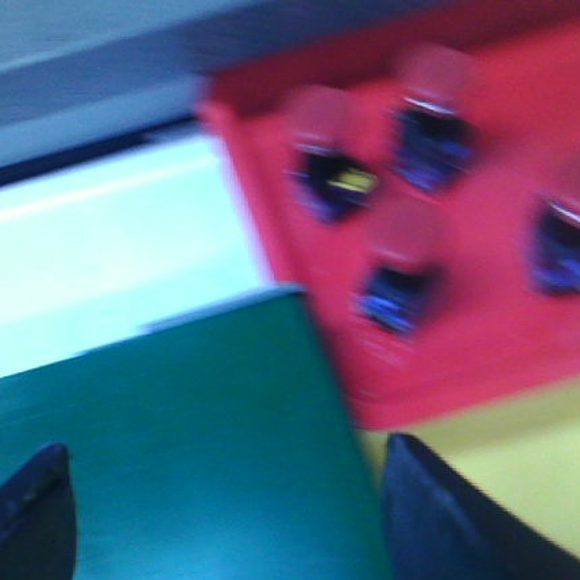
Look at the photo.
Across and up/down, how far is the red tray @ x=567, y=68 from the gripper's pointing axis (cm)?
To line the gripper up with the red tray @ x=567, y=68 in its own frame, it should move 21.4 cm right and 6.4 cm up.
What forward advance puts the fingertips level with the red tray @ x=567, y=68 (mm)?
357 mm in the pointing direction.
